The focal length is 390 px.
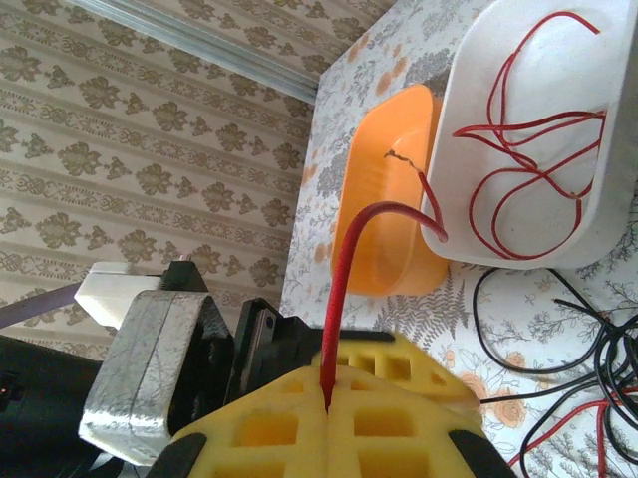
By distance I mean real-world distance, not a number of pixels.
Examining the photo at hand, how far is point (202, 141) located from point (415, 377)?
2.639ft

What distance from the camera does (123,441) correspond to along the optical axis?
0.106m

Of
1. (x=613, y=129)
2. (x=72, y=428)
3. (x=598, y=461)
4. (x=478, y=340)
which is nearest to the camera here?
(x=72, y=428)

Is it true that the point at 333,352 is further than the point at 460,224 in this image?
No

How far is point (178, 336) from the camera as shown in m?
0.112

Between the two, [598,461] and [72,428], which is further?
[598,461]

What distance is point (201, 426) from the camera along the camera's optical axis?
6.5 centimetres

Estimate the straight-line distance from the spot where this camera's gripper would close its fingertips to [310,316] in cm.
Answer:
59.2

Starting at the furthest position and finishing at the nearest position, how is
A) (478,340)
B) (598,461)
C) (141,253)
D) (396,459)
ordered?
(141,253)
(478,340)
(598,461)
(396,459)

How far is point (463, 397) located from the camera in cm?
14.1

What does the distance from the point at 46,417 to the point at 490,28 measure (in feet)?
1.452

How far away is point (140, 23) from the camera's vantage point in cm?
78.7

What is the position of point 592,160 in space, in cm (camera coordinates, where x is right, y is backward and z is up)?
(21.4, -30.5, 6.2)

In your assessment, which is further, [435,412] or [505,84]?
[505,84]

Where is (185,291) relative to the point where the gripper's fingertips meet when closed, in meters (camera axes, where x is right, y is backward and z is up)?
(-0.046, -0.034, 0.018)

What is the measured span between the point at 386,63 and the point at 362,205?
0.272 m

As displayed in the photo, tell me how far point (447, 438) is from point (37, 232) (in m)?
0.829

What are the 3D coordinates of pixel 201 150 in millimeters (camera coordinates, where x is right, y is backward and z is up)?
(-261, -844, 191)

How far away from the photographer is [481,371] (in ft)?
1.164

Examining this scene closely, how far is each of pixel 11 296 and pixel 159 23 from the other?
60.0 cm

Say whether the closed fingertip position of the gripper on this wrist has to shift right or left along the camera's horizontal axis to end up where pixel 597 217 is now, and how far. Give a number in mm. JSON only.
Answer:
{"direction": "right", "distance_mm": 170}

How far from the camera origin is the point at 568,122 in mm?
328

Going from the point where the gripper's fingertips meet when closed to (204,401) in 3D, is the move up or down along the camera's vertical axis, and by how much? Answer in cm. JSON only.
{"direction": "down", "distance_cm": 2.0}

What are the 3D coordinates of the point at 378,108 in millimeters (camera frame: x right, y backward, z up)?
(73, -502, 169)

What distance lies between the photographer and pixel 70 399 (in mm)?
159

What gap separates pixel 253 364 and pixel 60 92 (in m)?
0.800

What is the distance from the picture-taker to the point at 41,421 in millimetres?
149
